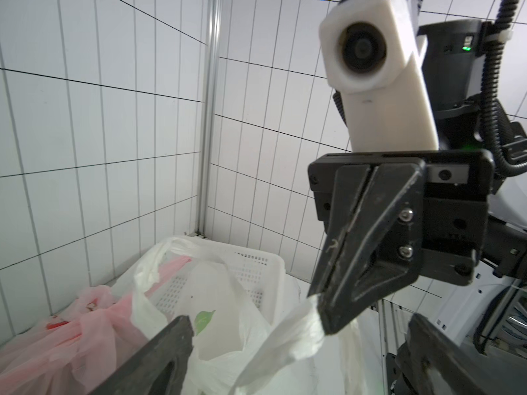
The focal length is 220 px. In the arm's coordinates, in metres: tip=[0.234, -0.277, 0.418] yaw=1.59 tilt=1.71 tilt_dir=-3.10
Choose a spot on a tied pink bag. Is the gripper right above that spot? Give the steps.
Tied pink bag: at (50, 341)
Spot straight below the gripper: (290, 323)
Error right in the image: about -0.242 m
Error up in the image: about 0.119 m, after correcting for the viewing angle (in raw pixels, the point is below the landing spot)
Image right, in the arm's axes = (cos(yaw), sin(yaw)) = (cos(1.59), sin(1.59)) = (-0.019, 1.000)
Image up, in the arm's axes = (-sin(yaw), cos(yaw)) = (-1.000, -0.019)
Move = error right * image right + error up * image up = -0.242 * (-0.019, 1.000) + 0.119 * (-1.000, -0.019) = (-0.114, -0.244) m
Goal = tip + move = (0.234, -0.277) + (-0.114, -0.244) = (0.120, -0.521) m
Distance to move = sqrt((-0.114)^2 + (-0.244)^2) = 0.269 m
Lined up (within 0.02 m)? 0.269 >= 0.02, so no
